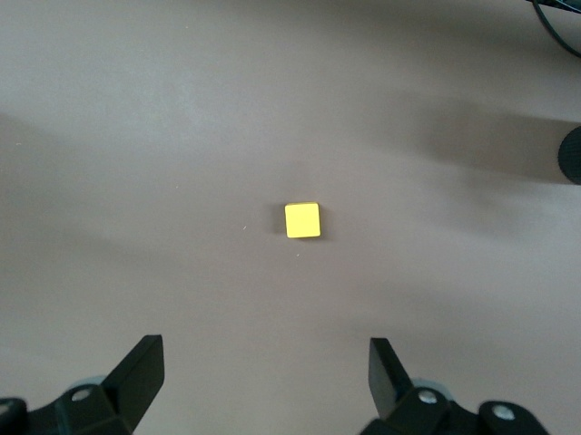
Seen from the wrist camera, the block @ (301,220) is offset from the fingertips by 1.1 in to the right.
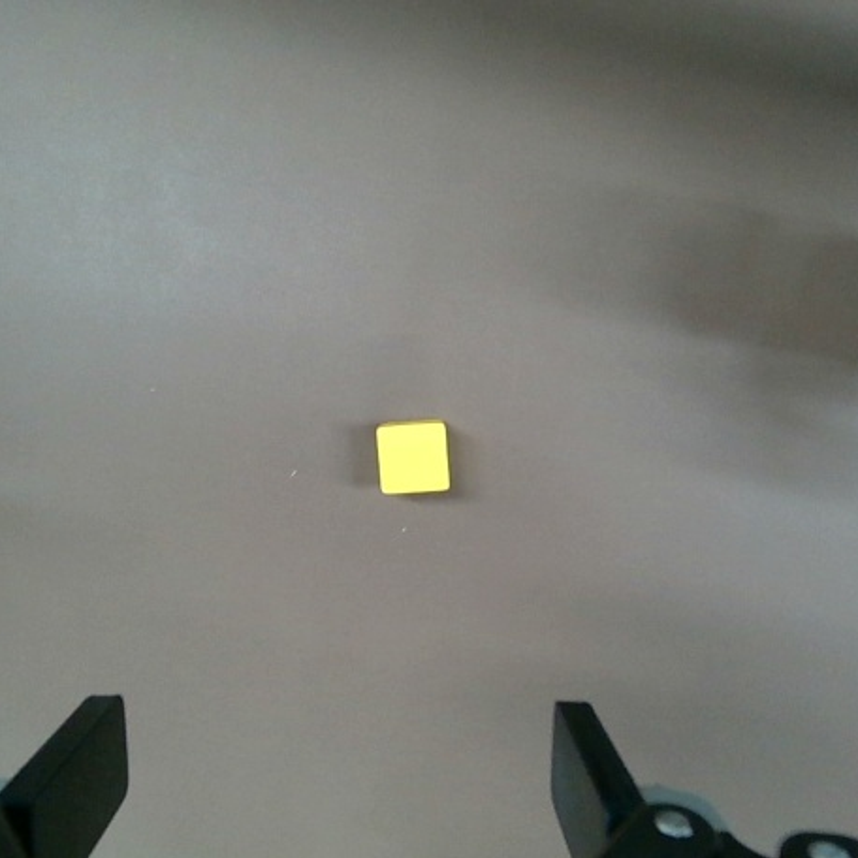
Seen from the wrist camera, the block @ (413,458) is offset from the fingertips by 1.1 in to the right.
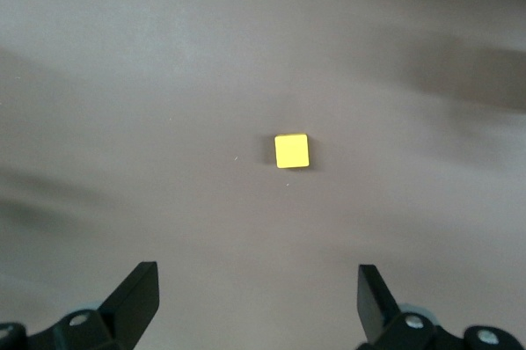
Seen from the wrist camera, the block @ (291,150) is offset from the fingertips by 1.0 in to the right.
